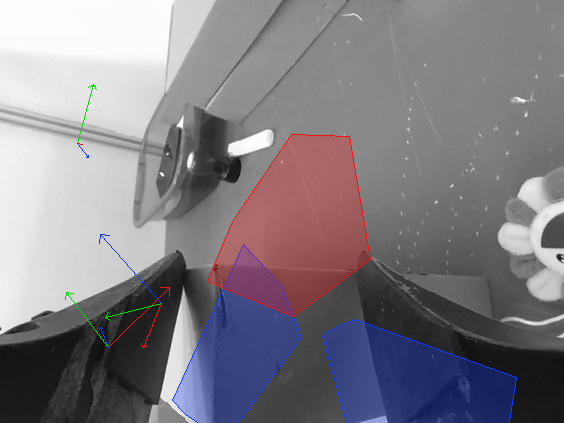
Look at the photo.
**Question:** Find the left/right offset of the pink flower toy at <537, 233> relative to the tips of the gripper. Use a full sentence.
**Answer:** The arm's lateral step to align the jaws with the pink flower toy at <537, 233> is 13.8 cm right.

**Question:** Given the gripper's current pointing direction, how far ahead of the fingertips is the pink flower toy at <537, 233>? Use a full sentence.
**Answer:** Moving straight along its axis, the tool tip reaches the level of the pink flower toy at <537, 233> after 2.6 cm.

